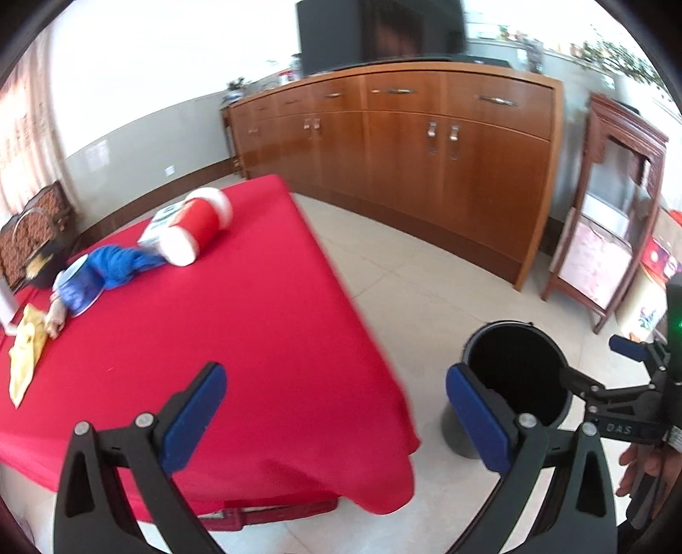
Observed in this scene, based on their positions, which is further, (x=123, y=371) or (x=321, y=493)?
(x=321, y=493)

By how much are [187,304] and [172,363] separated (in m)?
0.071

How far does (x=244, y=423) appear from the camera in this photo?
0.137 m

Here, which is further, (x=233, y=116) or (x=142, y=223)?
(x=233, y=116)

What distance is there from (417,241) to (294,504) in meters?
1.074

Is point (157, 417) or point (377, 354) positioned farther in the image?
point (377, 354)

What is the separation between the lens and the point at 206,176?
2.354 m

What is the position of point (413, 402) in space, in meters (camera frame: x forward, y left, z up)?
(0.580, -0.196, -0.273)

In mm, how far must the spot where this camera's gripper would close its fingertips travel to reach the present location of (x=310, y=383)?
35

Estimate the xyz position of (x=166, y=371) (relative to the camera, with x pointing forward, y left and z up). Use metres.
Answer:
(0.167, 0.131, -0.063)

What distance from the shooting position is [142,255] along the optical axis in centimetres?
25.9

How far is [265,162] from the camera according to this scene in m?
1.787

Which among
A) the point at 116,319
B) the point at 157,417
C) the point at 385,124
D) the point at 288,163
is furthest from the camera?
the point at 288,163

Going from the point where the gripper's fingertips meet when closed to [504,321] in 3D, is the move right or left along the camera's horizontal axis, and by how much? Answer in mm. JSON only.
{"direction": "right", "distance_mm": 332}

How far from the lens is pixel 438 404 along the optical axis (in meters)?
0.562

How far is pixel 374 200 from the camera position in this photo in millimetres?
1201

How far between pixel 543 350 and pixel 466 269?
0.595 m

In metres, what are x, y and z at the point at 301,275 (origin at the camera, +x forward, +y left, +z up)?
(0.236, 0.029, 0.015)

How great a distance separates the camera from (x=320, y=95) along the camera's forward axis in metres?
1.041

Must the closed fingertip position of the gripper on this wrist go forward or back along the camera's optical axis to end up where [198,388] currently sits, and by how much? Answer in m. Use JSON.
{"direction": "back", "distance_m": 0.050}

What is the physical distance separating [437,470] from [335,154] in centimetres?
136.1

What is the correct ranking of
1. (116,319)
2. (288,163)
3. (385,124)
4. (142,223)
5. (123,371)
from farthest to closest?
1. (288,163)
2. (385,124)
3. (142,223)
4. (116,319)
5. (123,371)

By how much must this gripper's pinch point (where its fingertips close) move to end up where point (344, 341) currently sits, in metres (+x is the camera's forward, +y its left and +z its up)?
(0.045, -0.008, 0.001)

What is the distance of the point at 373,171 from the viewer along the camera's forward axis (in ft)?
3.607

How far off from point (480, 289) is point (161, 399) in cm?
97.0

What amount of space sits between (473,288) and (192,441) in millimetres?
965

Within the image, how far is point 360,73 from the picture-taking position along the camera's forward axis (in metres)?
0.813
